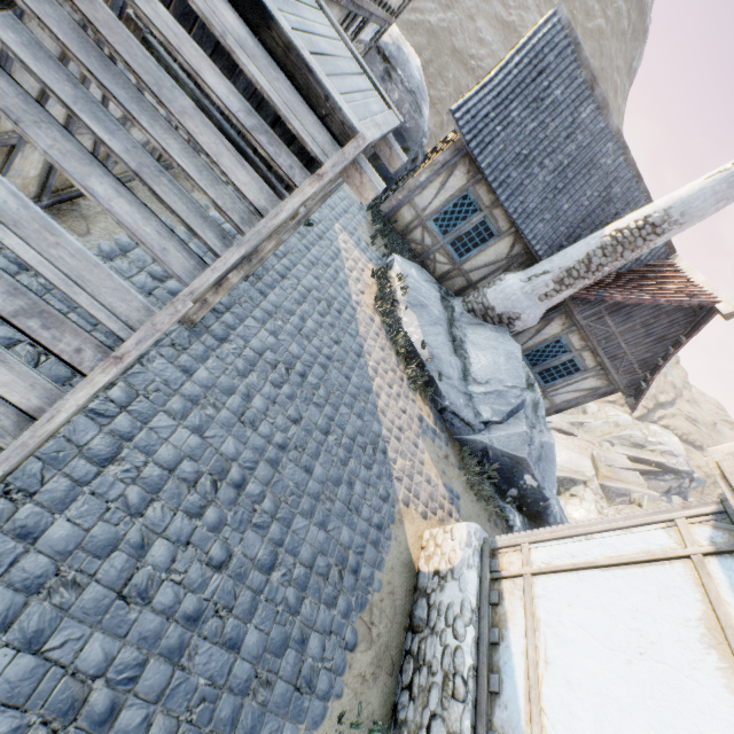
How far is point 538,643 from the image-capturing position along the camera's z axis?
4.10 metres

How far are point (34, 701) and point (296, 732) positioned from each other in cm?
227

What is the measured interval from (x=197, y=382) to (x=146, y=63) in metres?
3.00

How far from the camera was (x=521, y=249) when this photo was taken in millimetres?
10531

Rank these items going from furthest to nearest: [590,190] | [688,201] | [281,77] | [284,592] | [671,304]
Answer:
1. [590,190]
2. [671,304]
3. [688,201]
4. [284,592]
5. [281,77]

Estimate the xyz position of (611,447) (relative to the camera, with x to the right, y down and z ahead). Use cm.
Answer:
(2258, 746, 3384)

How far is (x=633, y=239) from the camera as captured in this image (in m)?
8.69

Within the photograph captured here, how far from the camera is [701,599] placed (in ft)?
11.5

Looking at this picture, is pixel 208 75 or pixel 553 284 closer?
pixel 208 75

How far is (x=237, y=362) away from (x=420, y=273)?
721 cm

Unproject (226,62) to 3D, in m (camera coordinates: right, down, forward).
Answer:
(-1.05, -2.28, 2.75)

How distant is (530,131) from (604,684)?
10.9 metres

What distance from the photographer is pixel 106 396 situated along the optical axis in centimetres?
355

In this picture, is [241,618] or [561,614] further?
[561,614]

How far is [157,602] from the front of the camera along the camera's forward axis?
3.16 metres

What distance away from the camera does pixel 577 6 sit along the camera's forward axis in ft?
219

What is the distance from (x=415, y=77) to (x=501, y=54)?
50.7m

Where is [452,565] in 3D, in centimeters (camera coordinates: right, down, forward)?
(125, 290, 535)

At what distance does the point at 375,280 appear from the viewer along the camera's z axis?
9.02m

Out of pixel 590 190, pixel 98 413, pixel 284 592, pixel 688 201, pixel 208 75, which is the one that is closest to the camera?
pixel 208 75

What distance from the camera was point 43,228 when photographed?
2.01m

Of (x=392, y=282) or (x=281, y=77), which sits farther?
(x=392, y=282)

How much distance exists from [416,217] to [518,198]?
273 cm
